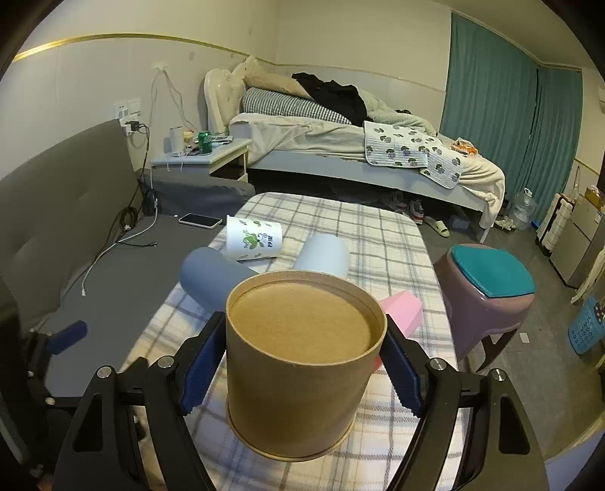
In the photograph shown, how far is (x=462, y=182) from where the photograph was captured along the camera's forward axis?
3.933 feet

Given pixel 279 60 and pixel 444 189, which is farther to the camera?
pixel 279 60

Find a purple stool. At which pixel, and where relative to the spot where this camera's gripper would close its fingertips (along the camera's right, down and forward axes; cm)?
[488,298], offset (40.2, 6.1, 25.1)

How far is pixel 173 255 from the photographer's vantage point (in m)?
0.648

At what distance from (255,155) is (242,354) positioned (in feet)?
4.923

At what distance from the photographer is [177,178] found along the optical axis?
2.580 feet

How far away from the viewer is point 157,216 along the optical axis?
32.16 inches

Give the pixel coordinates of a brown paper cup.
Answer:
(303,359)

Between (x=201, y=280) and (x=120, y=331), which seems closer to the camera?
(x=201, y=280)

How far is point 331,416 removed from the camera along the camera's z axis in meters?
0.088

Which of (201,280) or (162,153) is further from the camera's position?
(162,153)

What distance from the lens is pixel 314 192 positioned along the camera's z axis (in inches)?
68.16

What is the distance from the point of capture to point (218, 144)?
1.103 m

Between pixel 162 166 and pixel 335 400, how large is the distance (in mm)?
1243

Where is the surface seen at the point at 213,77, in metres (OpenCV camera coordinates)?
(-0.571, -1.134, 1.098)

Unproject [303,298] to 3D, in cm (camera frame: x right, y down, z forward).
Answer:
(0.1, 2.3, 11.8)

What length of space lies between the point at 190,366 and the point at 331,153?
1430 millimetres

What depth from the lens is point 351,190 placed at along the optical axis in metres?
1.730

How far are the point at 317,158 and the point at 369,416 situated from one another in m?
1.382
